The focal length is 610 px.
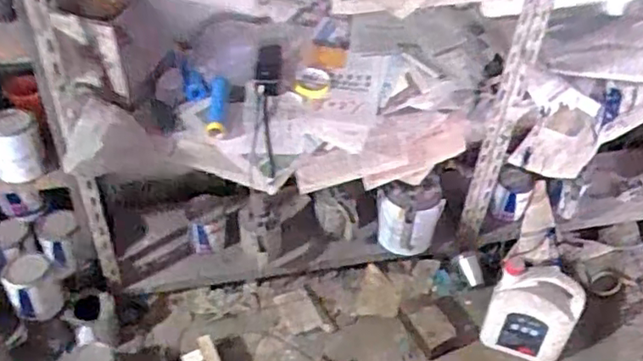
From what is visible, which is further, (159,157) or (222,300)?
(222,300)

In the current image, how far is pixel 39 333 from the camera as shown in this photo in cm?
150.8

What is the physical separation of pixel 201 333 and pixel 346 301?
40.5 cm

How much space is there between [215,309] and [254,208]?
1.032ft

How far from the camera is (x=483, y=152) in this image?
155.0cm

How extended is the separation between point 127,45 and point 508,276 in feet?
3.44

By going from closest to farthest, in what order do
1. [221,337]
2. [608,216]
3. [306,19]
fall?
[306,19] < [221,337] < [608,216]

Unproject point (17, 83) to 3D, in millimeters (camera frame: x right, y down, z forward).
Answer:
(-632, -202, 1291)

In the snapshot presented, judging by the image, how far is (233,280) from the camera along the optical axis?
164.7 cm

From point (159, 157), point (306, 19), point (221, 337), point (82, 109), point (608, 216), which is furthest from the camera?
point (608, 216)

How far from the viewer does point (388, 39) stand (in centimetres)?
143.4

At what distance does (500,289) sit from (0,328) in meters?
1.24

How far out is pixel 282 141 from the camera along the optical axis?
1.39 metres

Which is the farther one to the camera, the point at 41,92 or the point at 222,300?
the point at 222,300

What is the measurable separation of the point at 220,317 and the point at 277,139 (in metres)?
0.57

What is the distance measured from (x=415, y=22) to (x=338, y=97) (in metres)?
0.25

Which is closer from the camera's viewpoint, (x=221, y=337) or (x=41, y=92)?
(x=41, y=92)

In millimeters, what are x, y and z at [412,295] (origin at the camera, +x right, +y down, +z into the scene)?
(260, 328, 1741)

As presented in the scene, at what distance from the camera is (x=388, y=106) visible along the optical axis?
55.04 inches

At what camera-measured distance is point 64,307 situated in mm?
1517

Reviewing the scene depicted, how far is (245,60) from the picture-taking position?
4.643 feet

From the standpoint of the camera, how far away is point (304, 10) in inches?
57.56

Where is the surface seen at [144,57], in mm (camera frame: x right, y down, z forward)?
(-355, -248, 1239)
